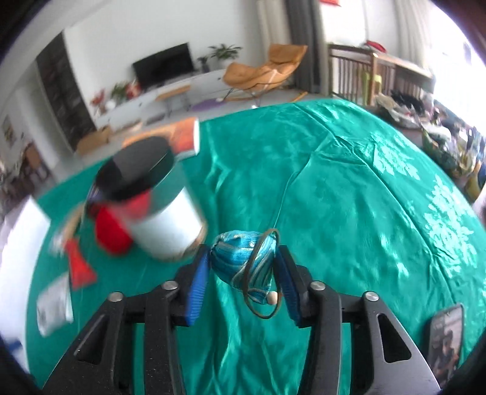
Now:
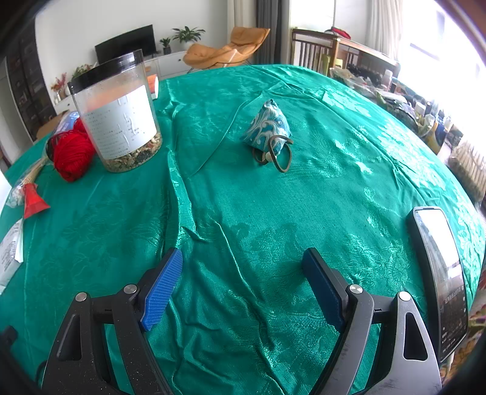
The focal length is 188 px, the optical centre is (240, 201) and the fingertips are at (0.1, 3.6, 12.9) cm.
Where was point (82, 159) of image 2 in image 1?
[124, 239]
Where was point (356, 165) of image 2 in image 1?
[396, 268]
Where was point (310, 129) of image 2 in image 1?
[359, 220]
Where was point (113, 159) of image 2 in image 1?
[158, 254]
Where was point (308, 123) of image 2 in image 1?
[357, 209]
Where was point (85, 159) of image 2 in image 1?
[129, 240]
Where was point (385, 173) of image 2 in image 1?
[421, 272]
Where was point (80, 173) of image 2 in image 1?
[123, 251]
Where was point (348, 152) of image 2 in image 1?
[391, 251]
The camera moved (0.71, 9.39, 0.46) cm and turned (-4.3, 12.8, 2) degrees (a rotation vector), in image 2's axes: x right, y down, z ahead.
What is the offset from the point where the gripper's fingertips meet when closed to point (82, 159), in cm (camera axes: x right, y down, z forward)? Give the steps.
Match in image 1: (124, 239)
Lens distortion: too large to triangulate
Depth by eye ≈ 16.6 cm
Right of the camera ≈ -19.6 cm
Down from the camera ≈ -5.2 cm
Offset = (right, down, depth) - fingertips = (-19.6, -5.2, 16.6) - (0.1, 3.6, 12.9) = (-19.7, -8.8, 3.7) cm
Between the fingers? no
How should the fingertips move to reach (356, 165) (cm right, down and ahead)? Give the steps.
Match in image 1: (396, 268)
Lens distortion: too large to triangulate
Depth by eye ≈ 17.4 cm
Right of the camera ≈ 12.7 cm
Down from the camera ≈ -3.9 cm
Offset = (right, down, depth) - fingertips = (12.7, -3.9, 17.4) - (0.1, 3.6, 12.9) = (12.6, -7.5, 4.5) cm
Between the fingers? no
